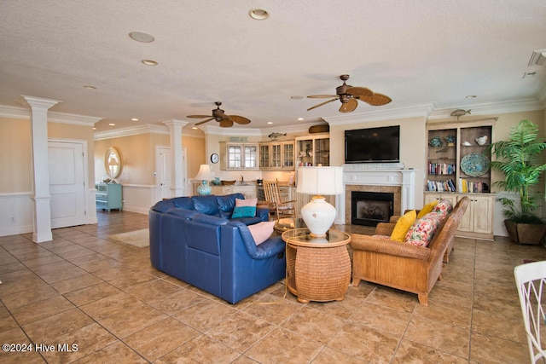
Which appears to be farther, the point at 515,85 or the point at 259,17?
the point at 515,85

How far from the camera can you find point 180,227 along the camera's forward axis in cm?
331

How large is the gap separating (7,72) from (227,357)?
4441mm

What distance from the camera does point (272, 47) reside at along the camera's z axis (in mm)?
3020

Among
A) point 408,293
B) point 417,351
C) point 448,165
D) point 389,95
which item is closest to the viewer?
point 417,351

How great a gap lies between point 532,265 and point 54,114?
26.8 feet

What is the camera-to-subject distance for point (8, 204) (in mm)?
5969

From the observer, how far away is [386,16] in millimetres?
2430

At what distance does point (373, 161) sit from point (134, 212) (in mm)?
7109

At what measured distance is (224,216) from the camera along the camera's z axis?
543 centimetres

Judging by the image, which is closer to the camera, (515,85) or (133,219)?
(515,85)

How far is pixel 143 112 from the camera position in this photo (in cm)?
646

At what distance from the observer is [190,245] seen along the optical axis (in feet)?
10.5

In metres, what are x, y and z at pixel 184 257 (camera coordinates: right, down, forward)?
(-1.01, 0.86, 3.31)

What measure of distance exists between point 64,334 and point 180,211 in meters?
1.53

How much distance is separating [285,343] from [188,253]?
1.53 metres

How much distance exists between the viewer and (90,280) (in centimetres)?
348

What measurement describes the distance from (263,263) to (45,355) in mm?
1874

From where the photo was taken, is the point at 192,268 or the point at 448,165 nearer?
the point at 192,268

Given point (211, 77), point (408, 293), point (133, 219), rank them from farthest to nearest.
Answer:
point (133, 219)
point (211, 77)
point (408, 293)

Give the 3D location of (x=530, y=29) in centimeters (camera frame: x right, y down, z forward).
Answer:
(234, -139, 264)

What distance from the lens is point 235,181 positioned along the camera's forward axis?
8.55 m

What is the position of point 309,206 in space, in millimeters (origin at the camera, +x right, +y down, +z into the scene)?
(370, 252, 2967)
